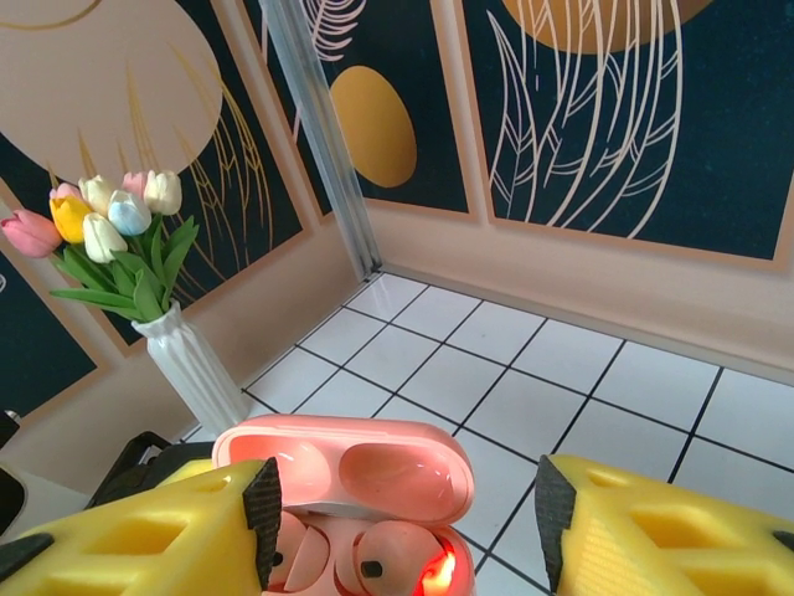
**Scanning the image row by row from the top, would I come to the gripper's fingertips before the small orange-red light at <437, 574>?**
yes

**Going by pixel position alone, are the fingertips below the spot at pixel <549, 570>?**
no

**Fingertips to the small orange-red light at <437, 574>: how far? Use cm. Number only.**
2.5

